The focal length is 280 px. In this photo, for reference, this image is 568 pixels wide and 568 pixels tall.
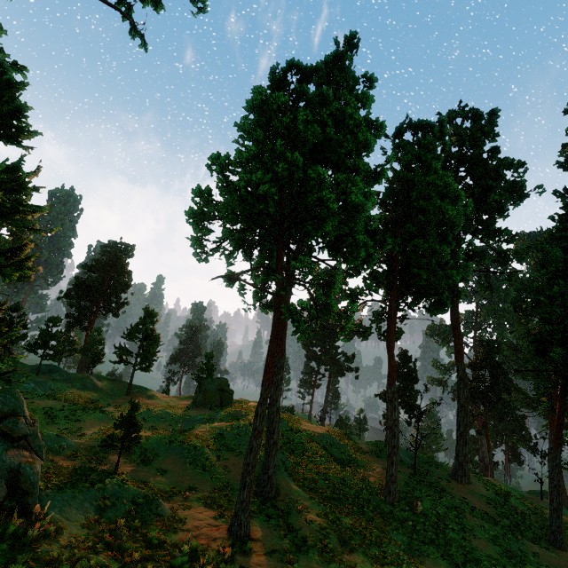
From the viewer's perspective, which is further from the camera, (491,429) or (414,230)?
(491,429)

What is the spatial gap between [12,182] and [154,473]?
15627 millimetres

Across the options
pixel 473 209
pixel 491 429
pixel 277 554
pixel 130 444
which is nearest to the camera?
pixel 277 554

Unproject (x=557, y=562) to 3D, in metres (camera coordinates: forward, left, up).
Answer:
(16.70, -16.10, -16.36)

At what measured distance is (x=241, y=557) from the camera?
10.3 meters

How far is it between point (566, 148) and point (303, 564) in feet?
137

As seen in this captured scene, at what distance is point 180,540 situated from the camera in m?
10.8

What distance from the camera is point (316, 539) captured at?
1269 centimetres

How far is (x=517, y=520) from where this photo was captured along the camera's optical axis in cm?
2136

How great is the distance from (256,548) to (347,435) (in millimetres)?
20993

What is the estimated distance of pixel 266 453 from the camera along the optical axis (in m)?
16.1

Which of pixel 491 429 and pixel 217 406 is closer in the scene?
pixel 217 406

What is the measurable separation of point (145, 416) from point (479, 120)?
52.1 meters

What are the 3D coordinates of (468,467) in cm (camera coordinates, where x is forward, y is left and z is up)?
(2548, -1653, -1645)

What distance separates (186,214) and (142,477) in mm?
14239

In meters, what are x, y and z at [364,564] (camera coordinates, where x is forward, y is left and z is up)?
(12.16, -3.44, -11.99)

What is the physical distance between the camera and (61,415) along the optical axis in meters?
24.5

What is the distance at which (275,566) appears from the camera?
33.7ft

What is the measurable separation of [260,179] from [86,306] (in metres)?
46.4

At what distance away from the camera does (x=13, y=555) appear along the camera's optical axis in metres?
6.84

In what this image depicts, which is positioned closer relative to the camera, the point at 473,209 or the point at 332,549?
the point at 332,549

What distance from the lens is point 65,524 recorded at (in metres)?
9.16

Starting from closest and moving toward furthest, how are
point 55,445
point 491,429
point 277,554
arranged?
point 277,554 → point 55,445 → point 491,429
